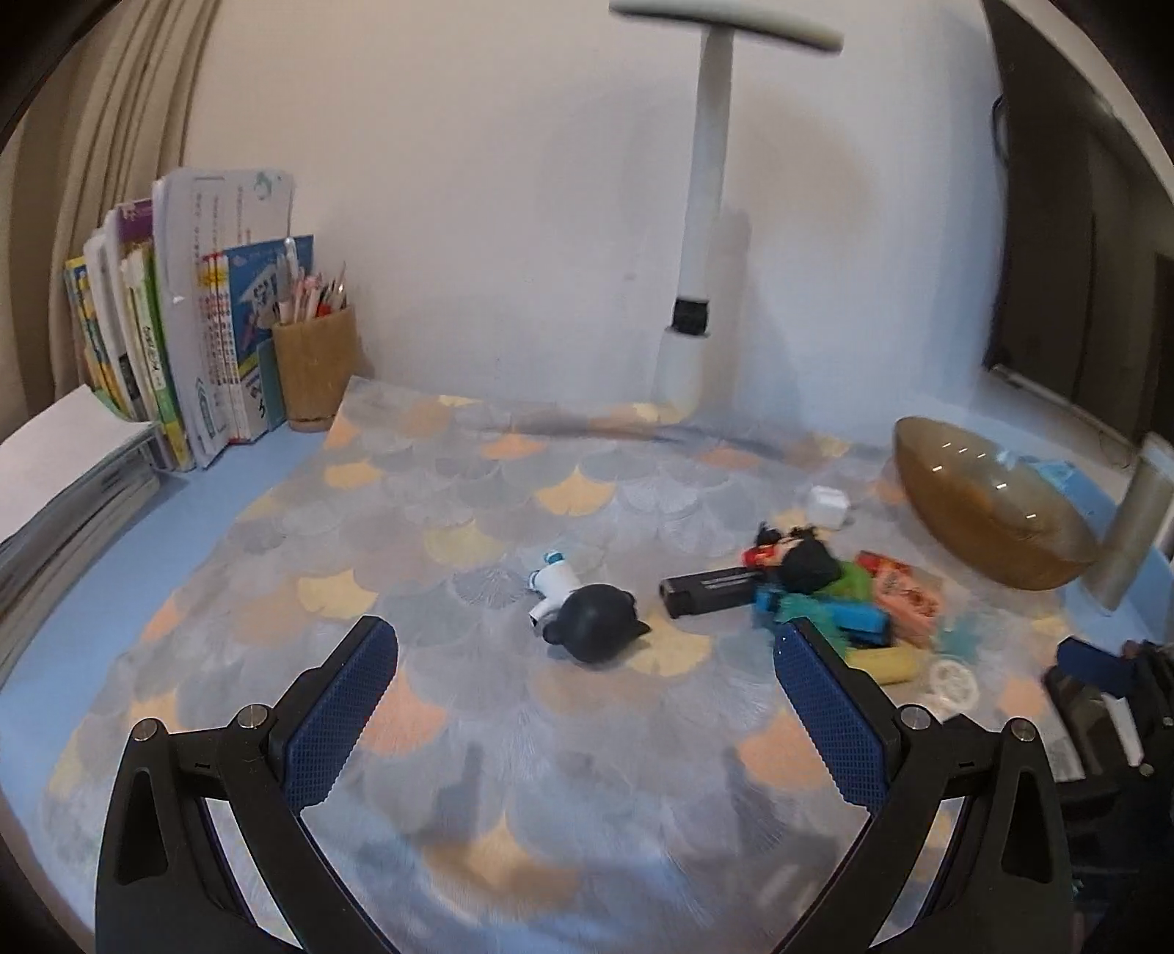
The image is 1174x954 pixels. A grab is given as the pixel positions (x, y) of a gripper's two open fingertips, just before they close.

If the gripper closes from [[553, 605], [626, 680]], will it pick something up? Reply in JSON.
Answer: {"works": true}

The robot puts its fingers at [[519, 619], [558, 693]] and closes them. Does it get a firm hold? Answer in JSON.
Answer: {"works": false, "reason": "slips"}

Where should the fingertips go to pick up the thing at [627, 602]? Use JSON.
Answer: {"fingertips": [[517, 640], [672, 632]]}

